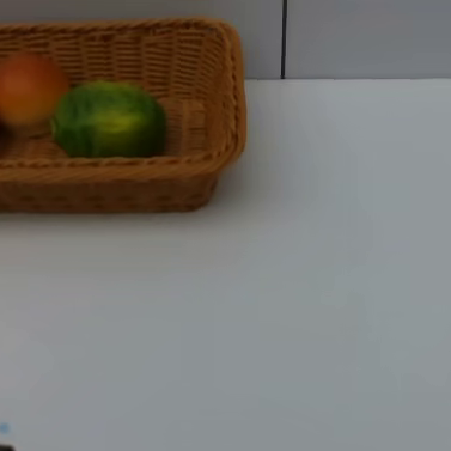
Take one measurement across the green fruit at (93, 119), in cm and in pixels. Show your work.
Physical size: about 8.3 cm
Edges: (53, 119), (165, 119)
Apparent size = 165 - 53 = 112 px
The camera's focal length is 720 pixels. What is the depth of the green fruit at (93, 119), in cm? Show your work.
Depth = focal length * physical size / apparent size = 720 * 8.3 / 112 = 53.4 cm
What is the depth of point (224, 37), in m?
0.600
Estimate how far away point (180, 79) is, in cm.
63.9
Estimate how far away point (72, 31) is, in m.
0.616
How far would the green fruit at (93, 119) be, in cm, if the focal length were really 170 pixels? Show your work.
Depth = focal length * physical size / apparent size = 170 * 8.3 / 112 = 12.6 cm
